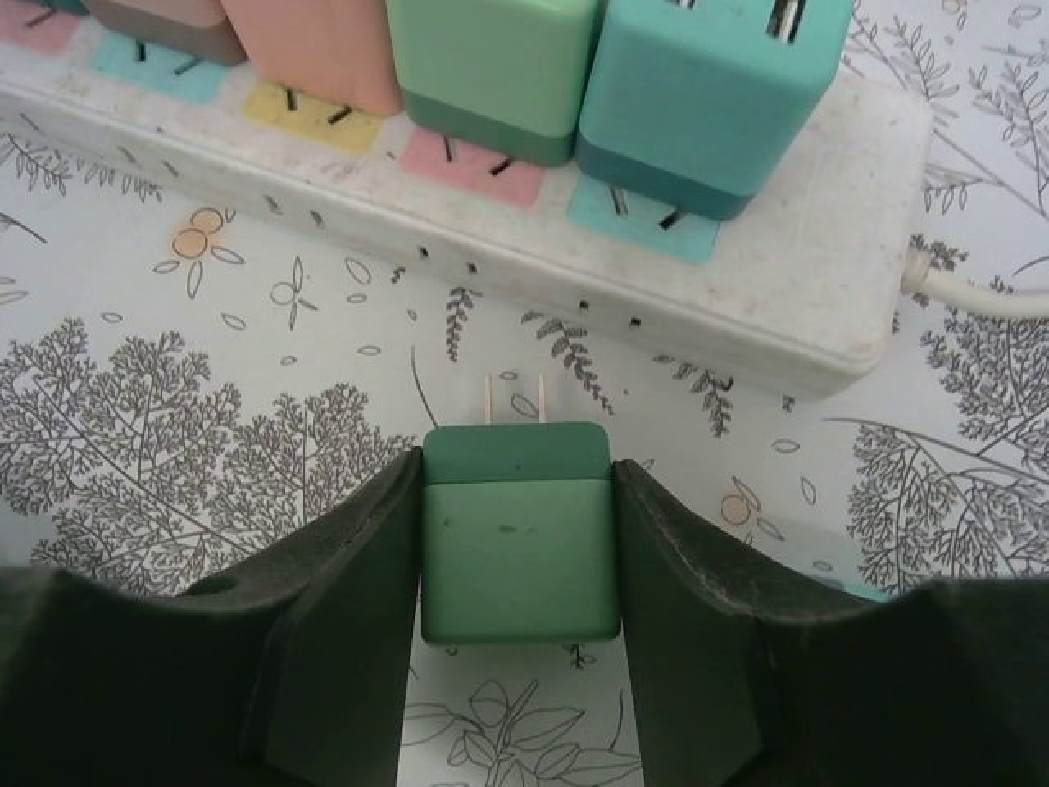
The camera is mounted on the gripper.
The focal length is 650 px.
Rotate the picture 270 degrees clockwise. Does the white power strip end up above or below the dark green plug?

Above

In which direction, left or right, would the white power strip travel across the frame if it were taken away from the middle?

Right

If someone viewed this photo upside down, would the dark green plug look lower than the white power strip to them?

No

